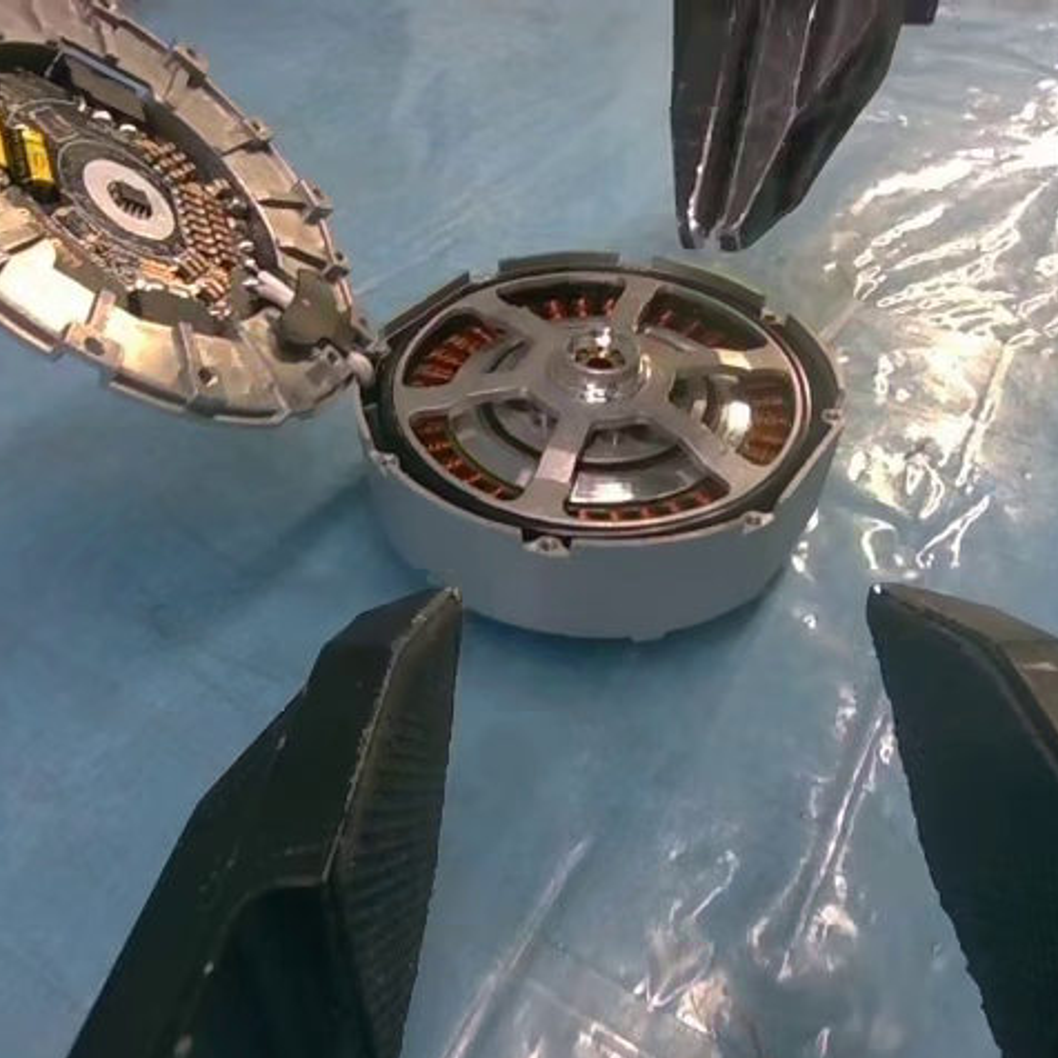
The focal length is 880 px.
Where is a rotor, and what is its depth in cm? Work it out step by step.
Location: (592, 403)
Opposite edges: (387, 402), (810, 402)
Size in the image = 810 - 387 = 423 px
True size ≈ 7.9 cm
Depth = focal length * true size / size in the image = 880 * 7.9 / 423 = 16.4 cm
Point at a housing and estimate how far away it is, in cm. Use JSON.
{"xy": [592, 545], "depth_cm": 13.8}
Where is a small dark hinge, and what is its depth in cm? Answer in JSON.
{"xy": [312, 310], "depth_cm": 16.1}
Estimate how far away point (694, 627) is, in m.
0.17
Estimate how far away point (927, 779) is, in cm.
8.9
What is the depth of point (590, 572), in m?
0.14
